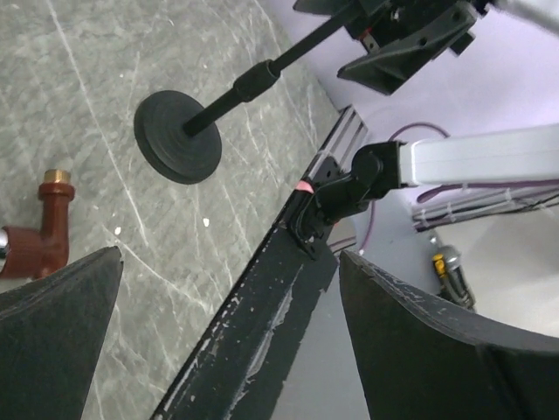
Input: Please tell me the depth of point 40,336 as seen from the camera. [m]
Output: 0.09 m
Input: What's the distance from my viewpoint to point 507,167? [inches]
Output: 17 in
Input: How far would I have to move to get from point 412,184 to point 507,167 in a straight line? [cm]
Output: 10 cm
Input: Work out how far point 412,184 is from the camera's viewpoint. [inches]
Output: 19 in
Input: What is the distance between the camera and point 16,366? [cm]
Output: 8 cm
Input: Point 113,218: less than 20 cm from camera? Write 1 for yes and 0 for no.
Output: 0
